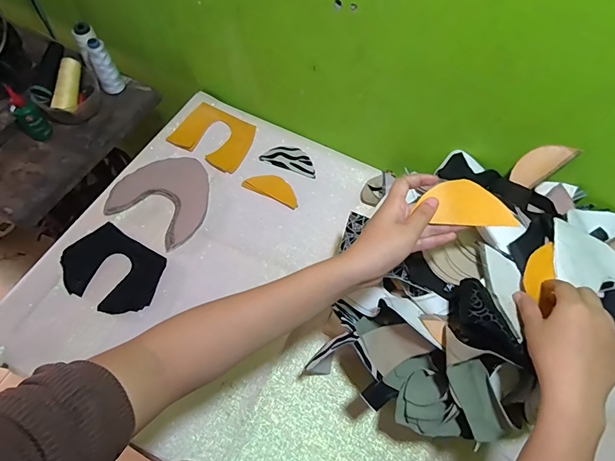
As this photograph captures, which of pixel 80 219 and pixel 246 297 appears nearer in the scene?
pixel 246 297

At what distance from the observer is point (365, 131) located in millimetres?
737

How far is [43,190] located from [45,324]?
26.4 centimetres

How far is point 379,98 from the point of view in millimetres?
662

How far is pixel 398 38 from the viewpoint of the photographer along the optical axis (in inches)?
21.92

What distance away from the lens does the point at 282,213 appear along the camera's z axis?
727 mm

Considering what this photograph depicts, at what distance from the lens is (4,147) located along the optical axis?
0.77 m

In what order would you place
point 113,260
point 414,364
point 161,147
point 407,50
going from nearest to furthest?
1. point 414,364
2. point 407,50
3. point 113,260
4. point 161,147

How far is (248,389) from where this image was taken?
583mm

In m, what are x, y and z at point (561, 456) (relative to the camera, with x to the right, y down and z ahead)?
(0.198, 0.177, 0.310)

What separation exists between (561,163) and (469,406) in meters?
0.37

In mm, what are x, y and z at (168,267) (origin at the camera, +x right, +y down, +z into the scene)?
(-236, 63, 669)

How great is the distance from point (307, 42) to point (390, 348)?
0.48 m

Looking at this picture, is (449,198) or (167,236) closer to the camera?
(449,198)

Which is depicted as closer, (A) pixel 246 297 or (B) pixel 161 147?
(A) pixel 246 297

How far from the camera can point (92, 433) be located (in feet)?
0.85

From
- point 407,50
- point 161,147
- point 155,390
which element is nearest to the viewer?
point 155,390

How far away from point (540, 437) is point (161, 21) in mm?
861

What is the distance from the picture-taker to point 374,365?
0.48 m

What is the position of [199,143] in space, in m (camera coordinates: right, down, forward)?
(-0.215, -0.173, 0.784)

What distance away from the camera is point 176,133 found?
2.581 ft

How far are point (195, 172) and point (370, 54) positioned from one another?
0.38 m

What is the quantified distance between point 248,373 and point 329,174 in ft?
1.28
